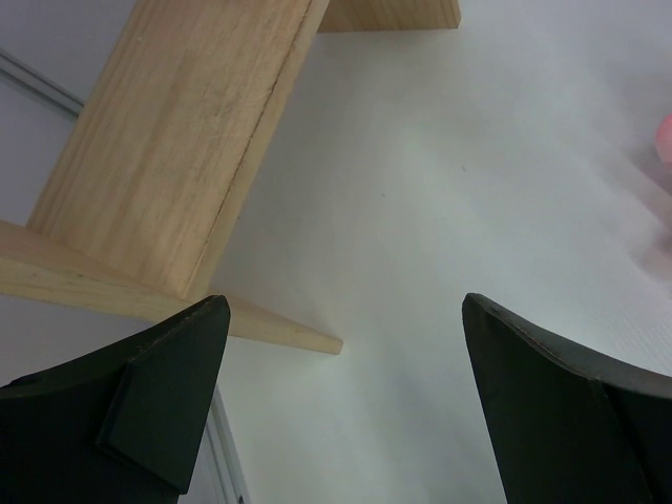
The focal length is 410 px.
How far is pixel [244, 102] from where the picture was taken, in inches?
Close to 9.9 inches.
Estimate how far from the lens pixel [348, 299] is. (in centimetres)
Close to 42.2 centimetres.
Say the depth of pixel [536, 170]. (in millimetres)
377 millimetres from the camera.
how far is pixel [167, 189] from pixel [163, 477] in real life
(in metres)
Around 0.197 metres.
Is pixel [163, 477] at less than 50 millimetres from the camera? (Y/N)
N
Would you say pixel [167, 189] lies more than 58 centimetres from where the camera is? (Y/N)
N
